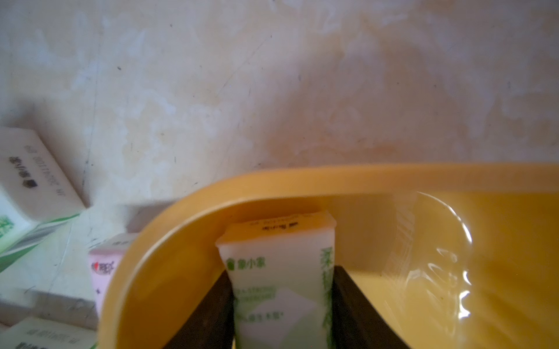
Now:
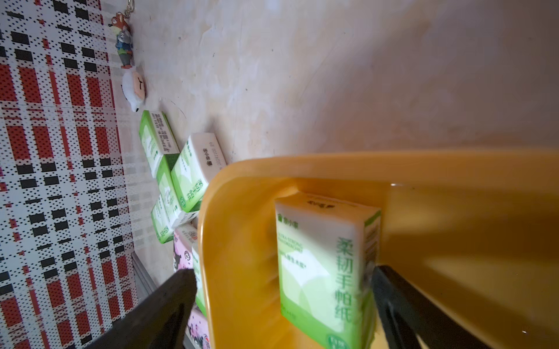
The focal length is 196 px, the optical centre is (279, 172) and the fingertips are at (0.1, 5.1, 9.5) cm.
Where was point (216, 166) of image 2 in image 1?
[47, 188]
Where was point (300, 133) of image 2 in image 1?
[217, 136]
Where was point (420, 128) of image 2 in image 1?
[339, 138]
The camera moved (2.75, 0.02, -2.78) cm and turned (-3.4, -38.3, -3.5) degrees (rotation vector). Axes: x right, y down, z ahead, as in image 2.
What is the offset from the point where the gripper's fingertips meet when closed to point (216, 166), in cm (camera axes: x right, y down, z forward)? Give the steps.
Same point in image 1: (47, 188)
Lens distortion: small
Without the rotation = (47, 188) rotated by (3.4, 38.3, 3.5) degrees = (239, 166)
Parallax in x = 239 − 216 = 23 px
Pixels from centre = 239 − 279 = -40 px
Depth = (focal length × move right − pixels from centre × move ahead) / parallax = (196 × 2.75 − (-40) × (-2.78)) / 23 = (539 − 111.2) / 23 = 427.8 / 23 = 18.6 cm
Right of the camera = (x − centre x) × depth / focal length = (216 − 279) × 18.6 / 196 = -6.0 cm
Down from the camera = (y − centre y) × depth / focal length = (166 − 172) × 18.6 / 196 = -0.6 cm
From the fingertips = (right, down, depth) − fingertips = (-6.0, -0.6, 18.6) − (0.1, 5.1, 9.5) = (-6.1, -5.7, 9.1) cm
If I closed now, would that point be between the fingertips? no
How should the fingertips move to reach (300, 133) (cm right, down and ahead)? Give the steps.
Same point in image 1: (217, 136)
Lens distortion: small
Without the rotation = (217, 136) rotated by (3.4, 38.3, 3.5) degrees = (356, 123)
Parallax in x = 356 − 300 = 56 px
Pixels from centre = 356 − 279 = 77 px
Depth = (focal length × move right − pixels from centre × move ahead) / parallax = (196 × 2.75 − 77 × (-2.78)) / 56 = (539 − (-214.06)) / 56 = 753.06 / 56 = 13.4 cm
Right of the camera ≈ 1.4 cm
Down from the camera ≈ -2.5 cm
From the fingertips = (right, down, depth) − fingertips = (1.4, -2.5, 13.4) − (0.1, 5.1, 9.5) = (1.3, -7.6, 3.9) cm
If I closed now, would that point be between the fingertips? no
